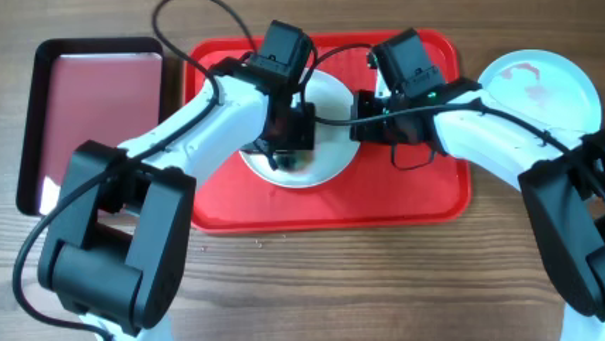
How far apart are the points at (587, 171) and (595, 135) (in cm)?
3.3
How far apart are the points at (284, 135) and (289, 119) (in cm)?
2.5
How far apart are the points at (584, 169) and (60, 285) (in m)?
0.42
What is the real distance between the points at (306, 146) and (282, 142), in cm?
3.3
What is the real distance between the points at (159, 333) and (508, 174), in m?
0.35
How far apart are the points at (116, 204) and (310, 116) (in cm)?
35.9
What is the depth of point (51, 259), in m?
0.48
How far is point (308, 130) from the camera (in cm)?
83.4
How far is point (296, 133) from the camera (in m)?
0.83
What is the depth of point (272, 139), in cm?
78.9
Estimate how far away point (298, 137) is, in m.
0.83
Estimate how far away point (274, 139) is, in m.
0.79
